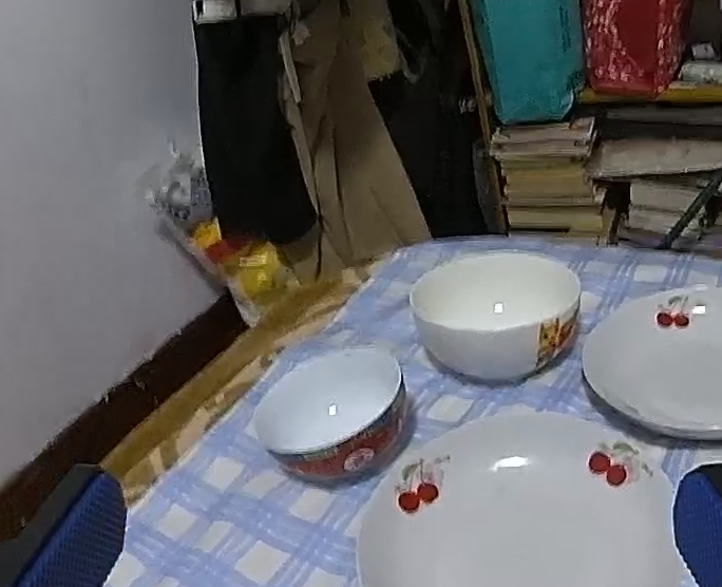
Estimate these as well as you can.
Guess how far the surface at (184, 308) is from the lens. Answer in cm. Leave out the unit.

141.8

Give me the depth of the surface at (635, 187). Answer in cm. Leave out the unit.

113.6

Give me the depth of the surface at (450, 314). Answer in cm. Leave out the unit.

54.3

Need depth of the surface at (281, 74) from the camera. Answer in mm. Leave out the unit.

1120

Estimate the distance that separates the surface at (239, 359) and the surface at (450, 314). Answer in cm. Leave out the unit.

28.0

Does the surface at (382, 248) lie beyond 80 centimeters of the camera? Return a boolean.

true

